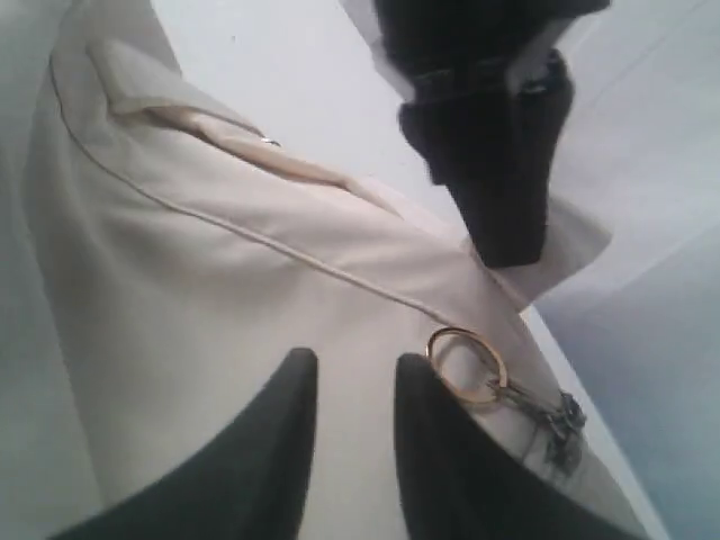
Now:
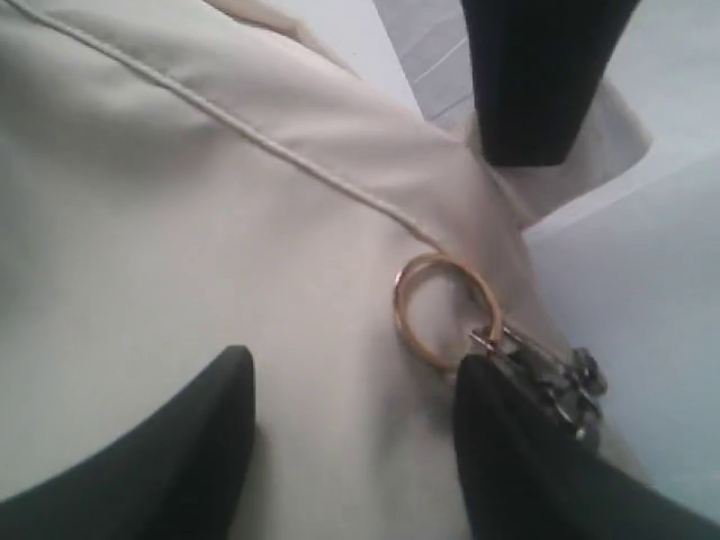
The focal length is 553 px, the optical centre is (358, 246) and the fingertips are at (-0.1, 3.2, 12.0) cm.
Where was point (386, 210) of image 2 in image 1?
[415, 305]
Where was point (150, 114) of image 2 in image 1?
[251, 261]
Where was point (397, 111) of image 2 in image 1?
[420, 236]
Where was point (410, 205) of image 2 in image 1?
[431, 300]
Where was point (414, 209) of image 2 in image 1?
[435, 303]
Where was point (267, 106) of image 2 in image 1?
[328, 245]
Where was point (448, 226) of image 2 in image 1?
[460, 314]
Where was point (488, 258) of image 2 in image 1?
[492, 333]
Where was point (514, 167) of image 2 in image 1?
[505, 267]
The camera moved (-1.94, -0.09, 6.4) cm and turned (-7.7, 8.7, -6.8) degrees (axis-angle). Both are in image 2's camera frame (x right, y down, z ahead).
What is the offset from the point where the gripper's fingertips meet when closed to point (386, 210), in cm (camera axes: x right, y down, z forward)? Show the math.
Match in image 1: (415, 305)
Lens distortion: small
With the camera's turn undone = (415, 305) rotated by (7.7, -8.7, 6.8) degrees = (328, 232)
Parallax in x = 328 − 386 = -58 px
Pixels from centre = 328 − 358 = -30 px
Depth = (focal length × move right − pixels from centre × move ahead) ÷ parallax = (553 × (-1.94) − (-30) × 6.4) ÷ (-58) = (-1072.82 − (-192)) ÷ (-58) = -880.82 ÷ (-58) = 15.2 cm
Right of the camera = (x − centre x) × depth ÷ focal length = (386 − 358) × 15.2 ÷ 553 = 0.8 cm
Down from the camera = (y − centre y) × depth ÷ focal length = (210 − 246) × 15.2 ÷ 553 = -1.0 cm
From the fingertips = (right, down, depth) − fingertips = (0.8, -1.0, 15.2) − (-0.1, 3.2, 12.0) = (0.9, -4.2, 3.2) cm
Between the fingers? no
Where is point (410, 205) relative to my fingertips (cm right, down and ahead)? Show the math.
Match in image 1: (431, 300)
Lens distortion: small
With the camera's turn undone = (431, 300) rotated by (7.7, -8.7, 6.8) degrees = (344, 229)
Parallax in x = 344 − 410 = -66 px
Pixels from centre = 344 − 358 = -14 px
Depth = (focal length × move right − pixels from centre × move ahead) ÷ parallax = (553 × (-1.94) − (-14) × 6.4) ÷ (-66) = (-1072.82 − (-89.6)) ÷ (-66) = -983.22 ÷ (-66) = 14.9 cm
Right of the camera = (x − centre x) × depth ÷ focal length = (410 − 358) × 14.9 ÷ 553 = 1.4 cm
Down from the camera = (y − centre y) × depth ÷ focal length = (205 − 246) × 14.9 ÷ 553 = -1.1 cm
From the fingertips = (right, down, depth) − fingertips = (1.4, -1.1, 14.9) − (-0.1, 3.2, 12.0) = (1.5, -4.3, 2.9) cm
Between the fingers? no
